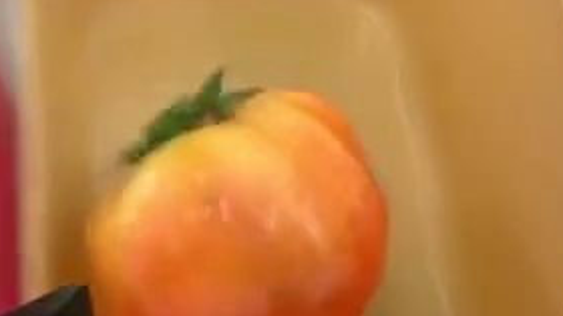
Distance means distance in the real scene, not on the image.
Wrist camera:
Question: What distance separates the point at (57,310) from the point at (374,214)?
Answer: 8.6 cm

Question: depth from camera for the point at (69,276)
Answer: 16.1 cm

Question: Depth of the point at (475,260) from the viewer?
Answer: 20.8 cm

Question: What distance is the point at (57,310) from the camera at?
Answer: 9.2 cm

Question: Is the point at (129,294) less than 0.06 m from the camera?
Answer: no

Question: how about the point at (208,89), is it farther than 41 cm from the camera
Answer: no

